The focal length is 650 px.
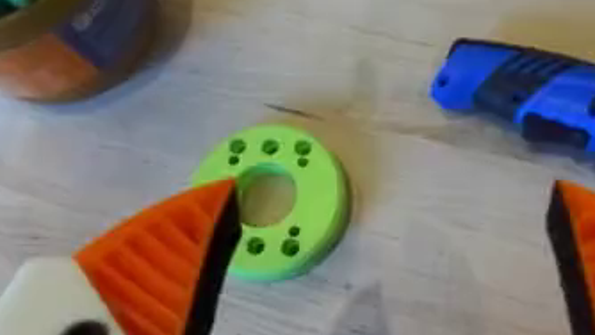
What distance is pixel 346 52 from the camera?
1.337 feet

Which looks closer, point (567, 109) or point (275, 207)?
point (567, 109)

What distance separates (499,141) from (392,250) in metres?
0.09

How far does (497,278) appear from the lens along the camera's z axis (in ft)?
1.10

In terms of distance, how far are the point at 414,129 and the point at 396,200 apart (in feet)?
0.15

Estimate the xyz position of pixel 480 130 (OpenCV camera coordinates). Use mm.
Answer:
(105, -21, 367)

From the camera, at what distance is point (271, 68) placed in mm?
416

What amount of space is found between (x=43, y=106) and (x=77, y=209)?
0.08 metres

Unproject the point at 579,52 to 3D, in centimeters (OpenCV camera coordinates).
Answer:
(16.8, -6.9, 37.0)

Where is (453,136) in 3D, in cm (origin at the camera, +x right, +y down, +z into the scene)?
(9.0, -1.8, 37.0)

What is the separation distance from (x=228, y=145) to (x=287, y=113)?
0.145 feet

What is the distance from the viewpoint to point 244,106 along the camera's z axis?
0.41 meters

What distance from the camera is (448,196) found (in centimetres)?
35.7

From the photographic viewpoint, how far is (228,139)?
15.01 inches

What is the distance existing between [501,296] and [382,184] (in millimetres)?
91

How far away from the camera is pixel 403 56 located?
0.40 meters

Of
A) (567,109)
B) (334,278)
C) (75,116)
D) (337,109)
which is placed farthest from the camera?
(75,116)

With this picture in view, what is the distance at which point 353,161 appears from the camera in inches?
14.91

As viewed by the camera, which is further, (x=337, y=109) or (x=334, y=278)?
(x=337, y=109)

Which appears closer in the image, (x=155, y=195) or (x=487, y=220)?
(x=487, y=220)

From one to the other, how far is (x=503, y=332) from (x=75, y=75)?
0.28 metres

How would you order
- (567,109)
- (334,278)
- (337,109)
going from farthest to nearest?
(337,109)
(334,278)
(567,109)

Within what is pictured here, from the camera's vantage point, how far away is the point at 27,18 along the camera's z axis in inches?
13.61
